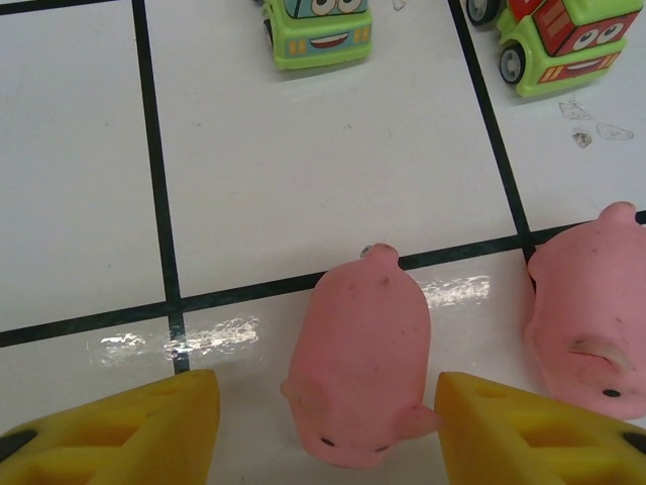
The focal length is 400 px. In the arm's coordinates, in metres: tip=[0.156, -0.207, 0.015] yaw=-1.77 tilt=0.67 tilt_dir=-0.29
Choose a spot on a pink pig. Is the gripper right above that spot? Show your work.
Pink pig: pixel (353, 388)
Where the gripper would land: (327, 390)
Gap right in the picture ~ 0.005 m
Gap up in the picture ~ 0.003 m
Picture right, in the arm's axes = (cos(yaw), sin(yaw)) = (cos(-1.77), sin(-1.77)) = (-0.198, -0.980)
Picture up, in the arm's axes = (-sin(yaw), cos(yaw)) = (0.980, -0.198)
Move = gap right * picture right + gap up * picture up = 0.005 * (-0.198, -0.980) + 0.003 * (0.980, -0.198) = (0.002, -0.005) m
New position = tip + move = (0.156, -0.207) + (0.002, -0.005) = (0.158, -0.212) m
Distance to move = sqrt(0.002**2 + (-0.005)**2) = 0.005 m
Lined up (within 0.02 m)? 0.005 < 0.02, so yes
